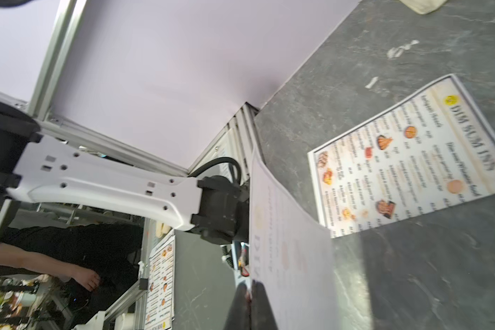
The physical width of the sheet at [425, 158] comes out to 13.7 cm.
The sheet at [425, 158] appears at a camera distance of 27.1 cm.
